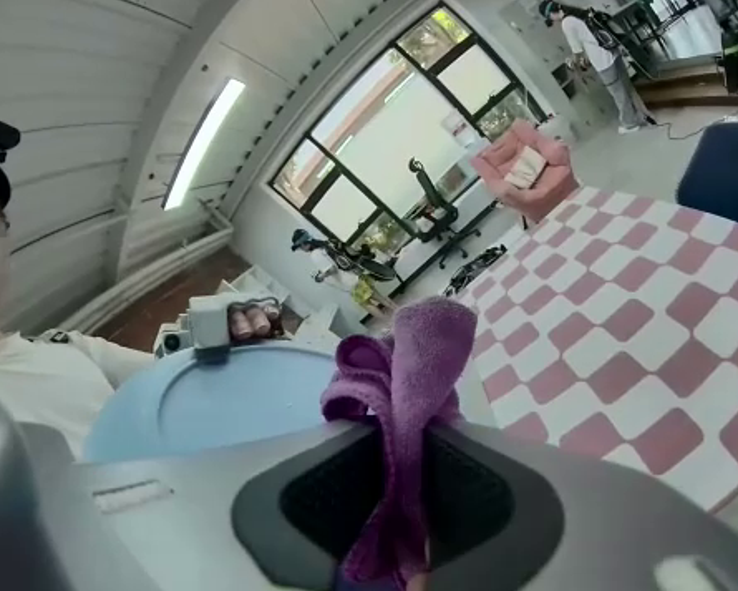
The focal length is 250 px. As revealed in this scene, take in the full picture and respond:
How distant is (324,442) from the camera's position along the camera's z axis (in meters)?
0.078

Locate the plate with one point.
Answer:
(211,395)

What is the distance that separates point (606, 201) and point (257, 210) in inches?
158.32

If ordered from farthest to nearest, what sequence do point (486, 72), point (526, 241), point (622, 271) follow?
point (486, 72), point (526, 241), point (622, 271)

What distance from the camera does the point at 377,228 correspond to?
3.576 m

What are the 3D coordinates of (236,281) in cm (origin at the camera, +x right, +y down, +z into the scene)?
(-175.9, -18.3, 320.3)

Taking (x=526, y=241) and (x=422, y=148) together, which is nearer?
(x=526, y=241)

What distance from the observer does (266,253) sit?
12.639 ft

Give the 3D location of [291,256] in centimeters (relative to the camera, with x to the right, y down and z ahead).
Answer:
(-119.8, -59.2, 381.0)

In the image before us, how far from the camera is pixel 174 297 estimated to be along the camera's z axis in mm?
2793

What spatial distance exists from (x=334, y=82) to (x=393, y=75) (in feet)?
2.539

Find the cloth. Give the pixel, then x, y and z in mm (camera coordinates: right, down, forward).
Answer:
[403, 392], at (13, 39, 96)

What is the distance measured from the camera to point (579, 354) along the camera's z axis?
1.134ft

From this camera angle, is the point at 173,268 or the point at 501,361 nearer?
the point at 501,361

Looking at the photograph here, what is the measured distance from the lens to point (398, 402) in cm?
9.6

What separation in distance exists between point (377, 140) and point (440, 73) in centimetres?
121.0

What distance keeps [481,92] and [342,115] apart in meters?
1.865

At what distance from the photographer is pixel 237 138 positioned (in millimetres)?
2654

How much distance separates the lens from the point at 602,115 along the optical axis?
5.680 feet
